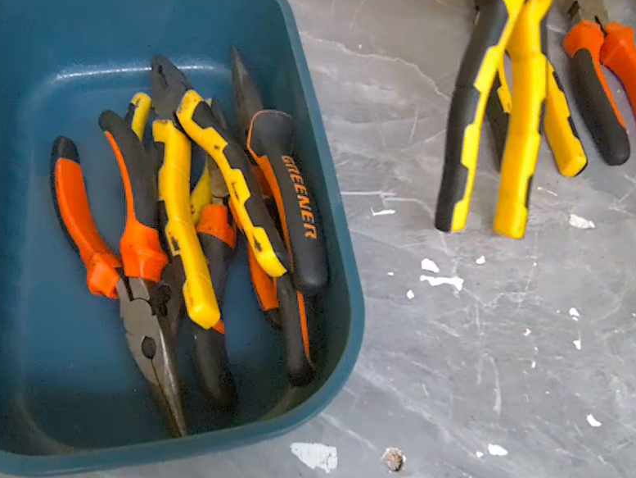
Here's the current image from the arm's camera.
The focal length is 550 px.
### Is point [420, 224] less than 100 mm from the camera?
No

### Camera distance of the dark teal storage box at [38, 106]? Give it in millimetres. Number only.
309

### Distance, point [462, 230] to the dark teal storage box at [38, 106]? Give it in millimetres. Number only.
252

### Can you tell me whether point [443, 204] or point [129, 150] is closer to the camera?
point [129, 150]

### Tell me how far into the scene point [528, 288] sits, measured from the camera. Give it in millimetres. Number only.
311

